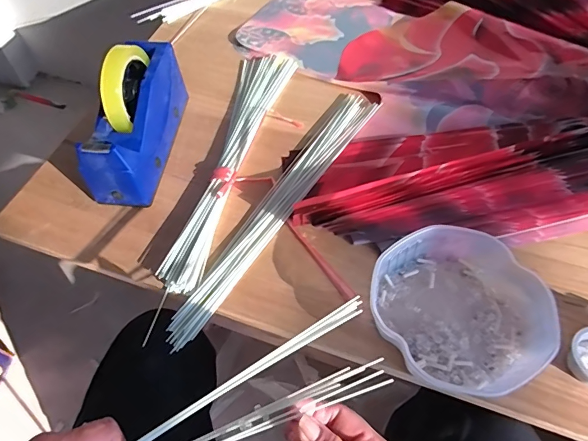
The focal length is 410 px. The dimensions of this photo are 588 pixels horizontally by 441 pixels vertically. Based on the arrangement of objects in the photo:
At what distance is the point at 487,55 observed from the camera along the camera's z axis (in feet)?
1.952

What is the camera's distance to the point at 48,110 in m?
1.323

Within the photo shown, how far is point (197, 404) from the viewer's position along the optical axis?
11.46 inches

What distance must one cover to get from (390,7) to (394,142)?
320 mm

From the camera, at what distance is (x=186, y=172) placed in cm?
52.4

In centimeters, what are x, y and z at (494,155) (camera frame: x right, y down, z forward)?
(22.7, -7.4, 48.6)

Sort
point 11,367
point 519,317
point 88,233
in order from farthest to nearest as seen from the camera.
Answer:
point 11,367 > point 88,233 > point 519,317

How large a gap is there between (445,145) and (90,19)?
3.682 ft

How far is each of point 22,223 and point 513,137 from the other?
607 millimetres

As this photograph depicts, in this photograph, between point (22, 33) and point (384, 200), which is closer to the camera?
point (384, 200)

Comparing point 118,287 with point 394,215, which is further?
point 118,287

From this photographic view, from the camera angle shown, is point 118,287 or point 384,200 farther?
point 118,287

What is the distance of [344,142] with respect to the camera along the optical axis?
54.7 cm

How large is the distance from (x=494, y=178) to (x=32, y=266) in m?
1.079

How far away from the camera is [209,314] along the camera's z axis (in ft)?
1.385

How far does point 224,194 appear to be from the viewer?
1.624ft

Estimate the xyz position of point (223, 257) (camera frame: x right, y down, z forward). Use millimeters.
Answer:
(-79, 41, 455)

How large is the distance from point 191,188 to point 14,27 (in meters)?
1.154

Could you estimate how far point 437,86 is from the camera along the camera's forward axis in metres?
0.601

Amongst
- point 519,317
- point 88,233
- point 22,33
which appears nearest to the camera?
point 519,317

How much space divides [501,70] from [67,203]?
592mm

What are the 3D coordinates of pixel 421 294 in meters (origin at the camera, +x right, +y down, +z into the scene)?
(0.132, 0.077, 0.437)

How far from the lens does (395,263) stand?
44.0cm
